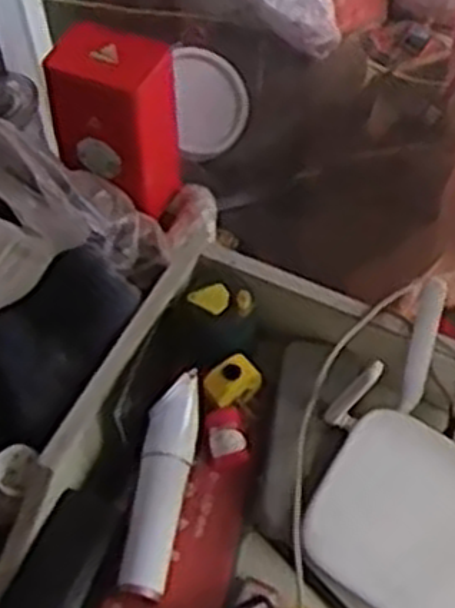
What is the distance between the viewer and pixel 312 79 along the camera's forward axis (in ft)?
5.719

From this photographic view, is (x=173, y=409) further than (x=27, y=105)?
No

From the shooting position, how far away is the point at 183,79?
1577 mm

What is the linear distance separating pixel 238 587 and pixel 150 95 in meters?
0.404

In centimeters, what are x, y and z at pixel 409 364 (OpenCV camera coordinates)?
(13.8, 4.4, 77.2)

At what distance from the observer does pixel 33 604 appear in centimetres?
73.7

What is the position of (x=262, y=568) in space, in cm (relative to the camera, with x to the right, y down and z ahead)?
(2.6, 19.3, 77.6)

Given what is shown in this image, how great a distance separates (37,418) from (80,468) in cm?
5.0

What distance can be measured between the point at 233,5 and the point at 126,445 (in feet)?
3.686

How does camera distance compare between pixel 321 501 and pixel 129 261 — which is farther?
pixel 129 261

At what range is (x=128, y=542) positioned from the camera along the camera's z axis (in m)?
0.746

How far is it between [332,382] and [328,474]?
68 mm

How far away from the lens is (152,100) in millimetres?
867

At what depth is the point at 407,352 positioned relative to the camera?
30.53 inches

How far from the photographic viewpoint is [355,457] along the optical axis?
764 mm

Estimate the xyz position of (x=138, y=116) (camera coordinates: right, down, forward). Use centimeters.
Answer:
(-7.8, -16.3, 86.1)

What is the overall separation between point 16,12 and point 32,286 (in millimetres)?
267

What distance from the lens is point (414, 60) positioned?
1.783 meters

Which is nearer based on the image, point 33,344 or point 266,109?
point 33,344

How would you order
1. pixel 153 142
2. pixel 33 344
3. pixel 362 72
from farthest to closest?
pixel 362 72 > pixel 153 142 > pixel 33 344

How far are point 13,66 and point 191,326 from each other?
1.080ft

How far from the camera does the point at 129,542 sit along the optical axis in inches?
29.36

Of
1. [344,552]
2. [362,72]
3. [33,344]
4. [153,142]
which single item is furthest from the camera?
[362,72]
